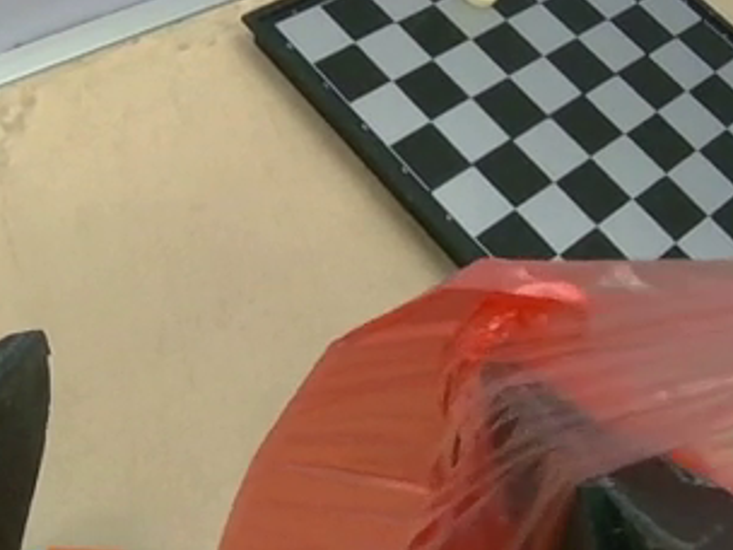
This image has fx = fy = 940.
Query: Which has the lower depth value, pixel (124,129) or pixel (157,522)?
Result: Pixel (157,522)
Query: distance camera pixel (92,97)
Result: 53 centimetres
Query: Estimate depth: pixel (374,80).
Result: 57 centimetres
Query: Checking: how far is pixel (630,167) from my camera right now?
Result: 59 centimetres
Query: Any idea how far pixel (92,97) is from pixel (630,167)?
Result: 33 centimetres
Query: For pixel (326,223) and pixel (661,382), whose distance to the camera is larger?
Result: Pixel (326,223)
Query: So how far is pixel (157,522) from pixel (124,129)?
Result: 22 centimetres
